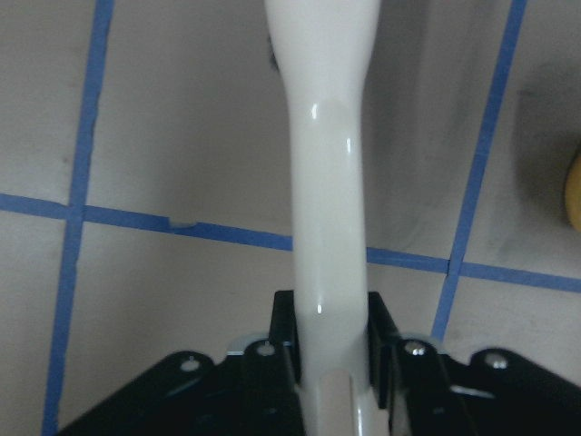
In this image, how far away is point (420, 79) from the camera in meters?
0.261

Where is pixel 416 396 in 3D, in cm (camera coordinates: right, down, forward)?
(2.5, 3.8, 8.9)

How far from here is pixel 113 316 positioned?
0.264m

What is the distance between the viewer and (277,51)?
145 mm

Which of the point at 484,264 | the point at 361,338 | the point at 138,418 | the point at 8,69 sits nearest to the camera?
the point at 138,418

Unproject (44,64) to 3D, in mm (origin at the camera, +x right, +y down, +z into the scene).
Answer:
(-142, -86, 237)

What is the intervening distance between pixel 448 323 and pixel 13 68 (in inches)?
12.17

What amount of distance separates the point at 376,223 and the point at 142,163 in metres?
0.148

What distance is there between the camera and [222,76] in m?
0.248

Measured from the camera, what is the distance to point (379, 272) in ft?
0.912

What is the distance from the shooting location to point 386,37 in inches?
10.03

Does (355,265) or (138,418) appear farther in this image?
(355,265)

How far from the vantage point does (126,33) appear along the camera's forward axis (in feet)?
0.783

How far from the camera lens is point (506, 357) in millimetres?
108

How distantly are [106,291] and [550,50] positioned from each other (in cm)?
31.5

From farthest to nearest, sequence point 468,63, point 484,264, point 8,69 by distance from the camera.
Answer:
point 484,264, point 468,63, point 8,69

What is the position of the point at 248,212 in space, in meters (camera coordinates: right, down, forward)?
(-0.031, -0.003, 0.263)

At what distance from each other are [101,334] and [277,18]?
0.219m

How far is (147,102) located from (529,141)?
0.786 ft

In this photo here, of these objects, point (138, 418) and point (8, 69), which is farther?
point (8, 69)

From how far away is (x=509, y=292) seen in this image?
11.43 inches

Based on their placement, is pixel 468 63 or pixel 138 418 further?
pixel 468 63

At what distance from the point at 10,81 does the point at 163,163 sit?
94mm
